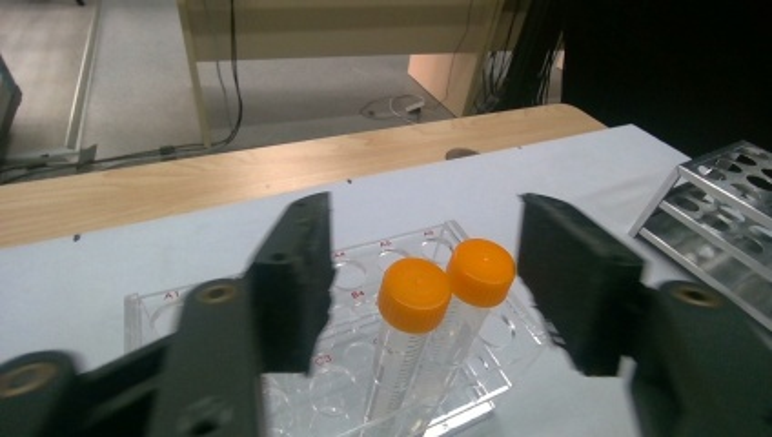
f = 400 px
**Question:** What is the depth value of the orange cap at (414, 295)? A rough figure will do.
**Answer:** 4 inches.

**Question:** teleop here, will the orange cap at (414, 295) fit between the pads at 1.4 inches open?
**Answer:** Yes.

